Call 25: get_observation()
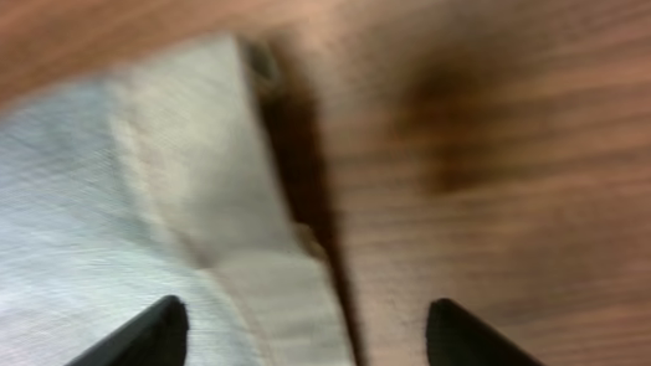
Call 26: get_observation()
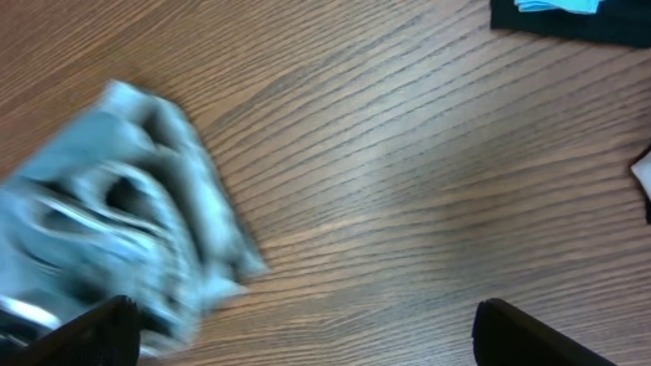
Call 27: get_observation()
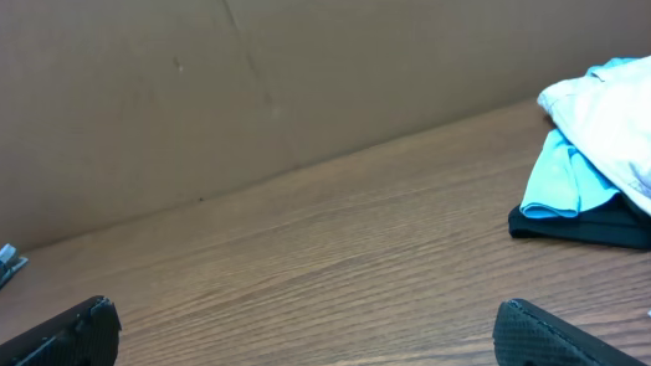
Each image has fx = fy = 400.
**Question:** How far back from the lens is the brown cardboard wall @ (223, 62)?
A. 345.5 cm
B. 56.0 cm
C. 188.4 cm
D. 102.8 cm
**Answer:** B.

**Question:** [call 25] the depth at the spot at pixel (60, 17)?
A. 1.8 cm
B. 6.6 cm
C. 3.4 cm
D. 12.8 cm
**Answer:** D.

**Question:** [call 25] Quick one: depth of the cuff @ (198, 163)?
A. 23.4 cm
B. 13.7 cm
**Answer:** B.

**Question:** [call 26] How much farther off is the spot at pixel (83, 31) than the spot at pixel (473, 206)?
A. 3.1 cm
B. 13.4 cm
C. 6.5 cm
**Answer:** C.

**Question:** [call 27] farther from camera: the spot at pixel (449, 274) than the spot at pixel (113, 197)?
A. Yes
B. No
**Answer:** B.

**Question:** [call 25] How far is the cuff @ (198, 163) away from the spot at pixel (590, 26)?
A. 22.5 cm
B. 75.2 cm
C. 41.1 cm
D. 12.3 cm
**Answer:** D.

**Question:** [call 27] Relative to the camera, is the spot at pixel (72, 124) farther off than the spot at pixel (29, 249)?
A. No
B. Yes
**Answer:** A.

